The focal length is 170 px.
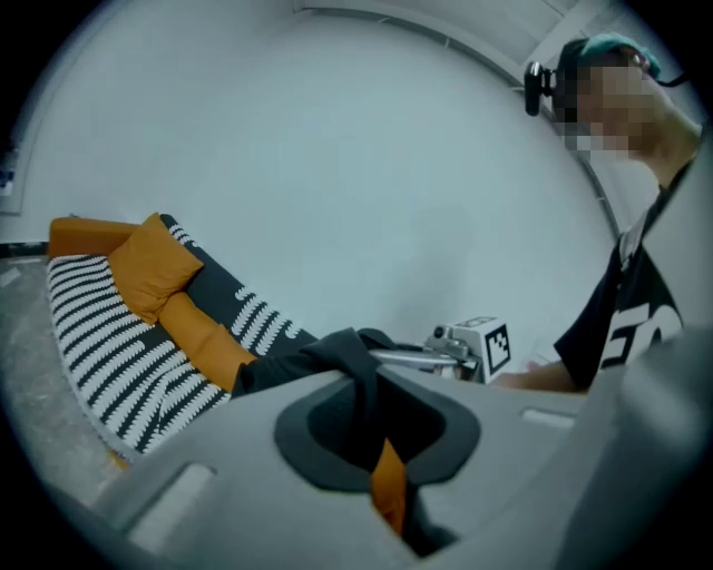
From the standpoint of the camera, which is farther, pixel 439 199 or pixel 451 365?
pixel 439 199

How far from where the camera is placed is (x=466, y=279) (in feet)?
2.17

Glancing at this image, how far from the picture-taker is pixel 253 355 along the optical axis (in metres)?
0.54

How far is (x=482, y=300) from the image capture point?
0.68 metres

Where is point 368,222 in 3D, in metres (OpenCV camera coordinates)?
(0.021, -0.234, 0.625)

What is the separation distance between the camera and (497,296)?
677 millimetres

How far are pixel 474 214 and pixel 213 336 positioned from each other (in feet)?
3.80

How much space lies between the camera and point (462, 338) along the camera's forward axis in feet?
0.62

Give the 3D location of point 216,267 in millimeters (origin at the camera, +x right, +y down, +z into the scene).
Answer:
(-628, -65, 590)

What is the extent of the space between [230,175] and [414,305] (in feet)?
3.32

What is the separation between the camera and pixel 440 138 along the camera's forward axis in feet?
1.97

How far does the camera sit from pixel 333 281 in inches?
25.19

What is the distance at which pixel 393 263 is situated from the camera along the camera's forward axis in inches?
25.30

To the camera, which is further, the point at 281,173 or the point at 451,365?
the point at 281,173

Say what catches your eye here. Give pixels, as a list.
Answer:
- black strap [359,372]

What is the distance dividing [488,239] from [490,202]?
190 mm

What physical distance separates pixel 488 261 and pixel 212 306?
119.8cm
